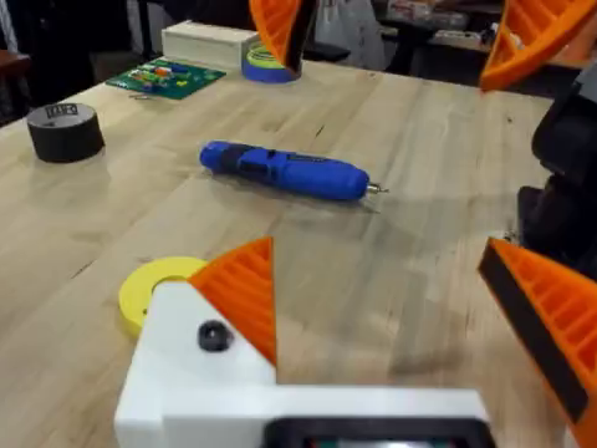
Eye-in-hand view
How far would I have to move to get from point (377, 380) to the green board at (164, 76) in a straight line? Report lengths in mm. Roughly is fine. 726
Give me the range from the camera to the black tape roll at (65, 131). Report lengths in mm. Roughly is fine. 556
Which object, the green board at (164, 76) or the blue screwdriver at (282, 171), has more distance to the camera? green board
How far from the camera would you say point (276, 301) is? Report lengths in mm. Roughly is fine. 397
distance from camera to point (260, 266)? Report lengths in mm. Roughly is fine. 170
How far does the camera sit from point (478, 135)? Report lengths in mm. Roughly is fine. 722
